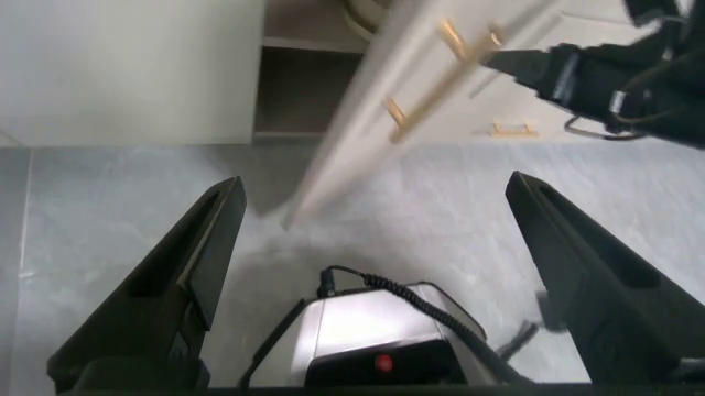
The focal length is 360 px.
From the camera's point of view, is the spot at [22, 84] or the spot at [484, 124] farther away?
spot at [484, 124]
So is the spot at [514, 244] further from the camera than 500 millimeters, would you say? Write 1 for yes and 0 for no.
1
For this image, is the camera closer to the spot at [306, 312] or not, when compared with the spot at [84, 191]? Write 1 for yes and 0 for no.
1
The spot at [503, 306] is how far from the camera? Report lengths in millimetres. Leave out the unit.
968
Camera distance of the spot at [676, 224]? Report lengths in millimetres. Leave out the unit.
1269
Q: distance between the spot at [676, 224] and the spot at [514, 244]? Report lengths in millimetres. Leave out the unit.
745
Tell me the distance between the spot at [22, 84] and the spot at [306, 312]. Report lengths in millimetres. Leave out the unit.
516
